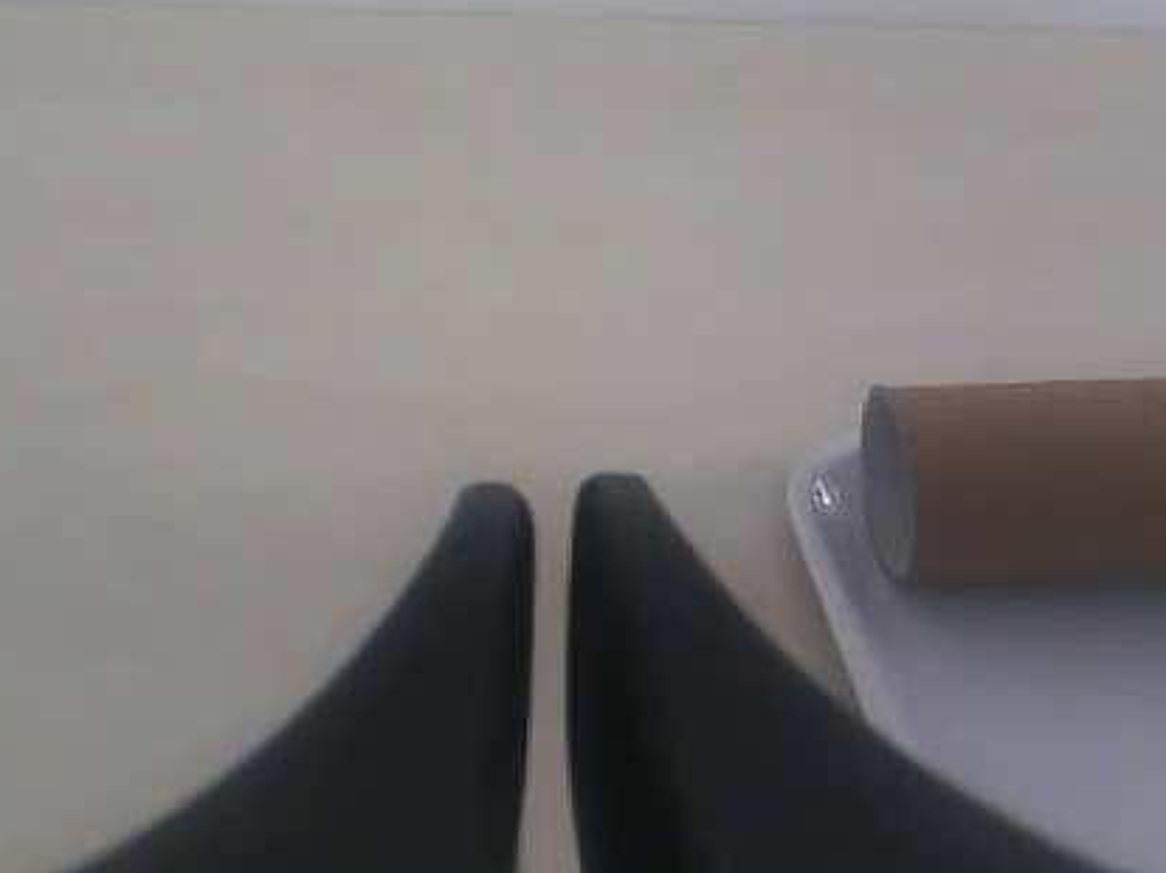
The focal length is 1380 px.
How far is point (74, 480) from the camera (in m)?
0.380
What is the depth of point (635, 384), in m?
0.422
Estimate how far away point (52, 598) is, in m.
0.343
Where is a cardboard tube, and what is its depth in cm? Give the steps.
Pixel: (1004, 482)
Opposite edges: (1158, 381), (1164, 575)
Size in pixels = √((1164 − 1158)² + (575 − 381)²) = 194 px
True size ≈ 4.5 cm
Distance = focal length × true size ÷ size in pixels = 1380 × 4.5 ÷ 194 = 32.0 cm
